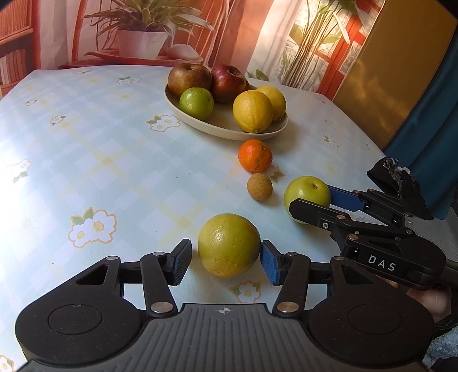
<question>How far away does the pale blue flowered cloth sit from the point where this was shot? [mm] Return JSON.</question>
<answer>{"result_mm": 199}</answer>
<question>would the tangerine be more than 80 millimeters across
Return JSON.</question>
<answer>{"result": false}</answer>
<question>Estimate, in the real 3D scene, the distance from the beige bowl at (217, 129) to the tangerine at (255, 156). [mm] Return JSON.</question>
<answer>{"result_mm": 56}</answer>
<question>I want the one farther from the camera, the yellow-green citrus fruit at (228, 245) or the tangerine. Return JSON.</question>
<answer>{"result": "tangerine"}</answer>
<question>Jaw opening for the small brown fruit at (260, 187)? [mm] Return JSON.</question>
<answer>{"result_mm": 27}</answer>
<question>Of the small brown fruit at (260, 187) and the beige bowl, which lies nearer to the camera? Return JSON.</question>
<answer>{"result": "small brown fruit"}</answer>
